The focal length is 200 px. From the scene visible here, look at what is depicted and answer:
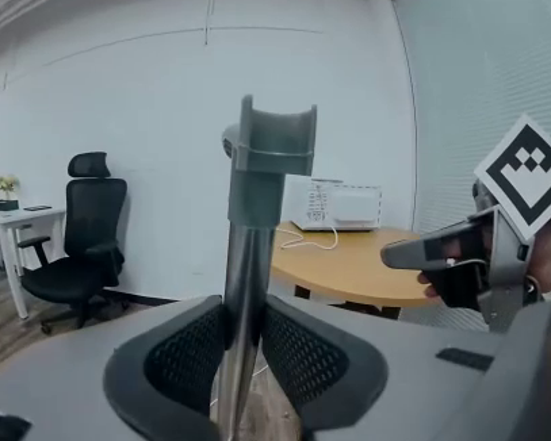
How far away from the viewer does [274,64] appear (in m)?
1.154

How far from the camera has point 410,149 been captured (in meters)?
1.160

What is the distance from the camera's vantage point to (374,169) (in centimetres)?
137.6

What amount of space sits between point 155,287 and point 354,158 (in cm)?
172.9

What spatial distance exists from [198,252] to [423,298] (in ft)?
4.182

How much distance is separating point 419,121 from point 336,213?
785 millimetres

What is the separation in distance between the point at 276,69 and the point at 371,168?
94.4 centimetres

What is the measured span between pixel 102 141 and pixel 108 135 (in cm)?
7.1

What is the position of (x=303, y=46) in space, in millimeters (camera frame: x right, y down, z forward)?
(239, -1203, 1147)

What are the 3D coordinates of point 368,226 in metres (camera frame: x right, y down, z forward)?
(0.493, 0.037, 1.057)

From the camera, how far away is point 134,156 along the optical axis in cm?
115.3

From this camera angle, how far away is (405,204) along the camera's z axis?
4.133ft

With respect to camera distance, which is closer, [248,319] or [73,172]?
[248,319]

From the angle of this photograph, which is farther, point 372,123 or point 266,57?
point 372,123

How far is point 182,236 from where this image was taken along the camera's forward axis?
1.316m

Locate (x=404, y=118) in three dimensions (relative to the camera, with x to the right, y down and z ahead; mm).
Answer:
(882, -657, 1183)

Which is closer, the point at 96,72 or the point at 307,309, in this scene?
the point at 307,309

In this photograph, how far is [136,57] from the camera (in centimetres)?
99.6

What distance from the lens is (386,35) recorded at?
41.93 inches

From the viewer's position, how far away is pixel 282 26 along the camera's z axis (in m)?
1.093

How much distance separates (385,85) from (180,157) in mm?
1562
